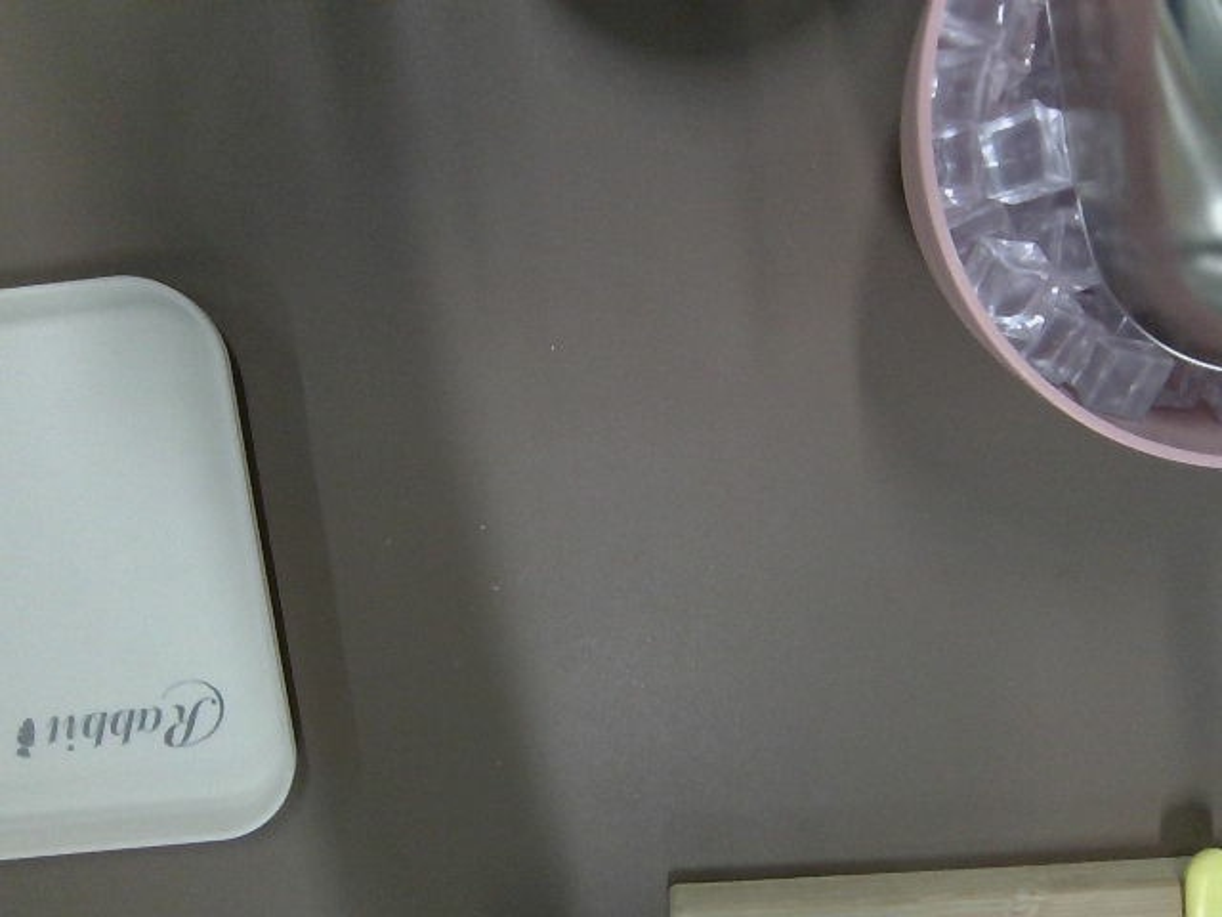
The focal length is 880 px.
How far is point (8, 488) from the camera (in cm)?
34.7
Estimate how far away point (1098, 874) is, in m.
0.366
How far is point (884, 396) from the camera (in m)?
0.344
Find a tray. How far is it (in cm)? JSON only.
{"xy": [117, 574], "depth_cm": 35.2}
